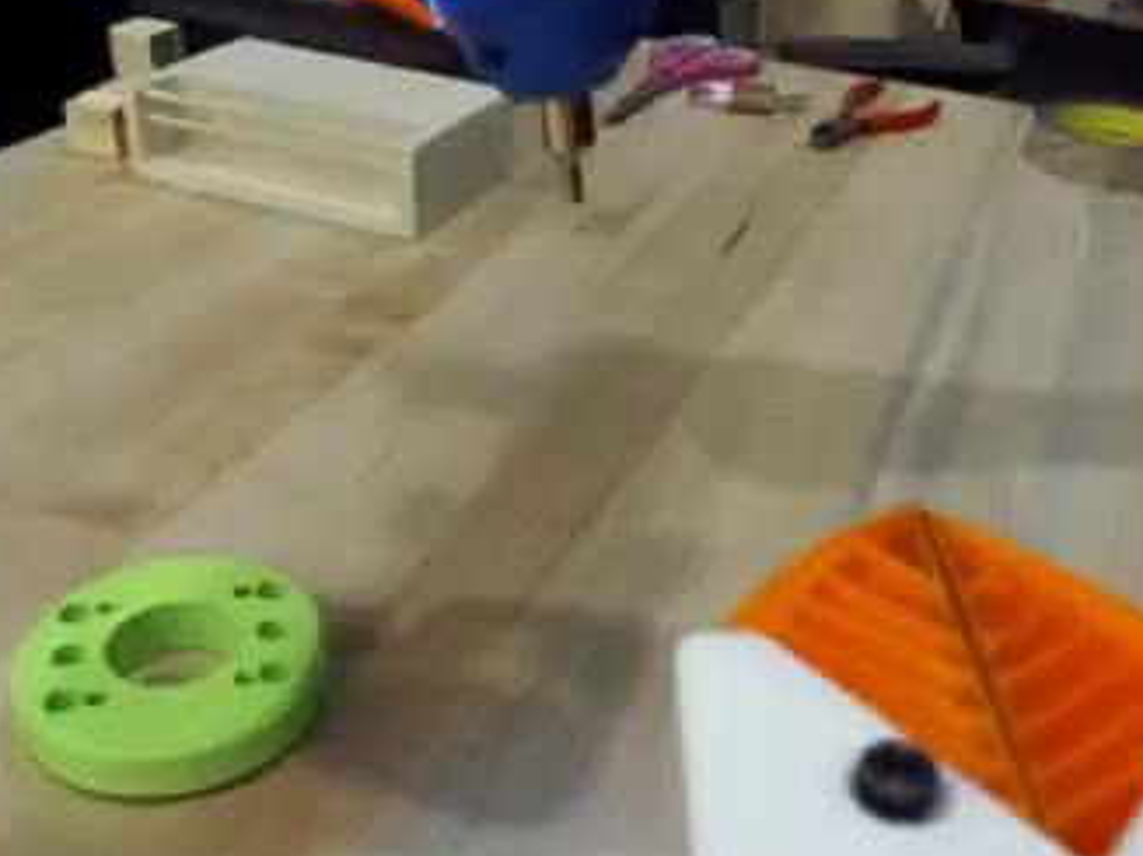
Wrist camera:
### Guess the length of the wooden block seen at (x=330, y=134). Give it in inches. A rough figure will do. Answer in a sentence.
From one end to the other, the wooden block seen at (x=330, y=134) is roughly 8 in.

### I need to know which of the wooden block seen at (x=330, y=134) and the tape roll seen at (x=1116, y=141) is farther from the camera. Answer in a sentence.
Of the wooden block seen at (x=330, y=134) and the tape roll seen at (x=1116, y=141), the camera is farther from the tape roll.

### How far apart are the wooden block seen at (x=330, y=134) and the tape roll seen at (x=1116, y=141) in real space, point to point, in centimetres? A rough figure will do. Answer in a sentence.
The segment joining the wooden block seen at (x=330, y=134) and the tape roll seen at (x=1116, y=141) has a length of 48 cm.

